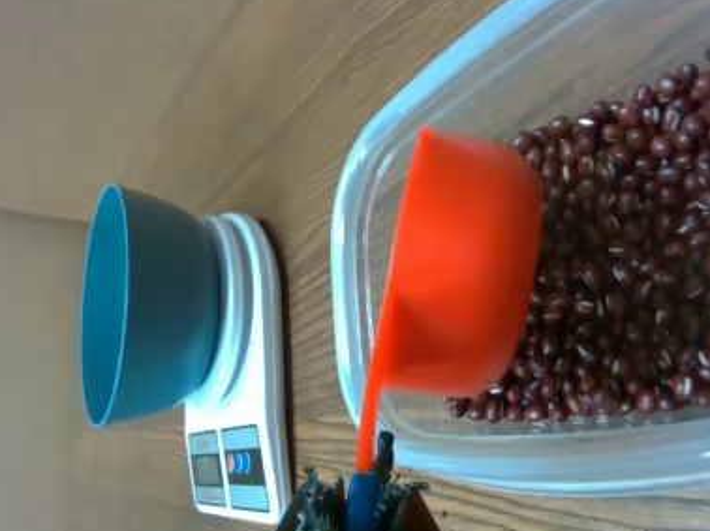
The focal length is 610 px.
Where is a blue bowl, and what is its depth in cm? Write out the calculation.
Pixel: (151, 284)
Opposite edges: (150, 197), (150, 411)
Size in pixels = 411 - 197 = 214 px
True size: about 13.8 cm
Distance = focal length * true size / size in pixels = 610 * 13.8 / 214 = 39.3 cm
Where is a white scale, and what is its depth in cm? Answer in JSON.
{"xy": [235, 419], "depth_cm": 41.7}
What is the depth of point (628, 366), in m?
0.169
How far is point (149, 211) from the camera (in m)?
0.382
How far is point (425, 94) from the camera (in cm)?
18.6
